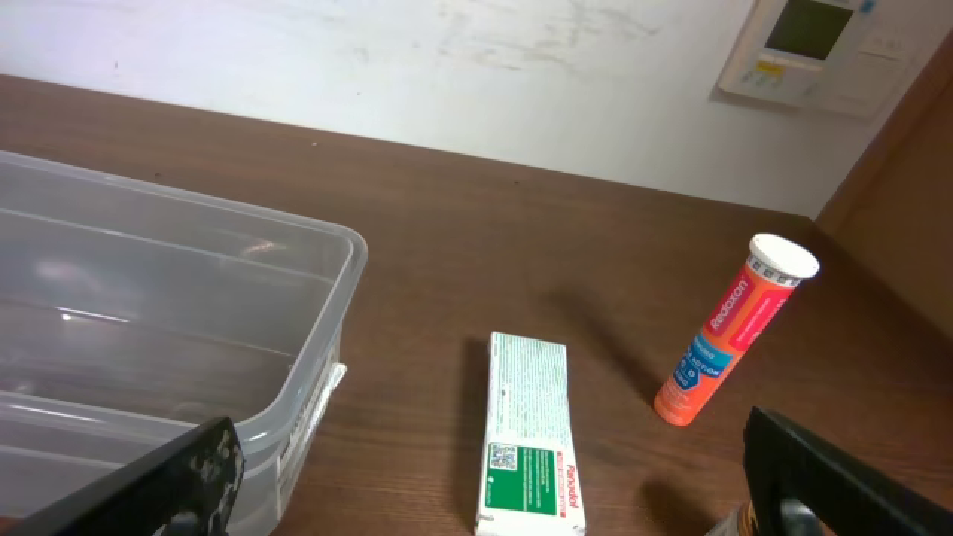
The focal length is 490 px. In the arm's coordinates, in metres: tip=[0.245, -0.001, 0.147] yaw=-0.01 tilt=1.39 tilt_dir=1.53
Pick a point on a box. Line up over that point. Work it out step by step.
Box: pixel (530, 432)
Going straight down, the gripper lands: below the image
Offset right in the image ≈ 0.057 m
Offset up in the image ≈ 0.101 m
Image right, in the arm's axes = (cos(yaw), sin(yaw)) = (cos(-0.01), sin(-0.01)) = (1.000, -0.010)
Image up, in the arm's axes = (-sin(yaw), cos(yaw)) = (0.010, 1.000)
Move = offset right * image right + offset up * image up = 0.057 * (1.000, -0.010) + 0.101 * (0.010, 1.000) = (0.058, 0.100) m
Target = tip + move = (0.245, -0.001) + (0.058, 0.100) = (0.303, 0.099) m
Length of the move = sqrt(0.058^2 + 0.100^2) = 0.116 m
Already lined up (within 0.02 m)? 0.116 >= 0.02, so no
